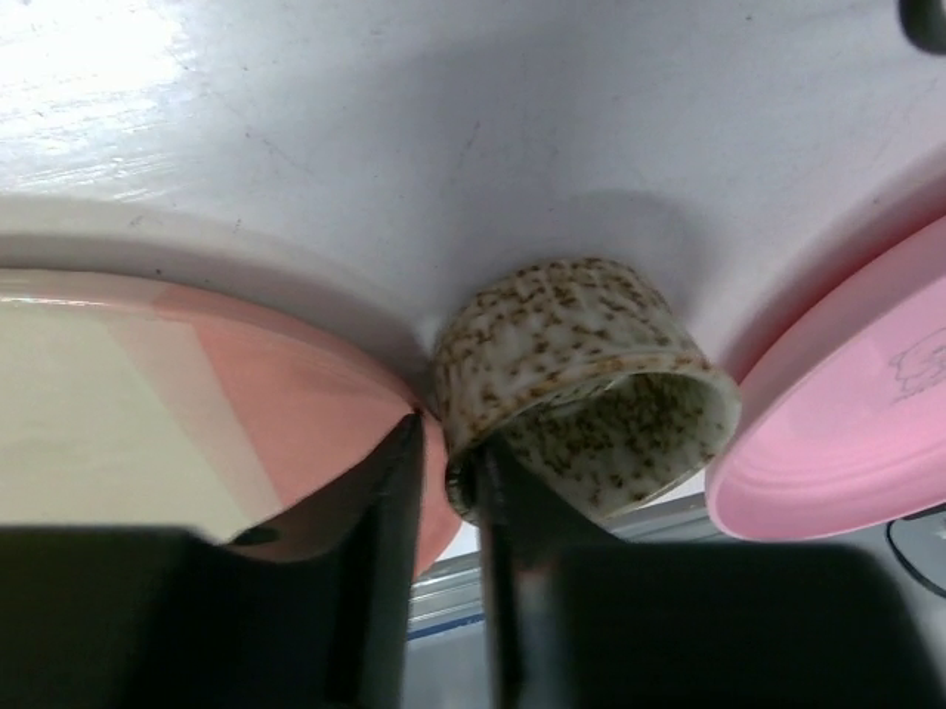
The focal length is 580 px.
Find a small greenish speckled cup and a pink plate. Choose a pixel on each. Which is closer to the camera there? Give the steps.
Small greenish speckled cup: pixel (566, 358), depth ~ 11.6 cm
Pink plate: pixel (835, 451), depth ~ 25.3 cm
Comparison: 11.6 < 25.3
Closer to the camera: small greenish speckled cup
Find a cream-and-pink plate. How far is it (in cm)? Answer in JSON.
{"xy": [163, 405], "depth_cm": 14.2}
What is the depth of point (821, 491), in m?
0.268
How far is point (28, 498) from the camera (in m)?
0.158
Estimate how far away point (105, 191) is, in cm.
10.5
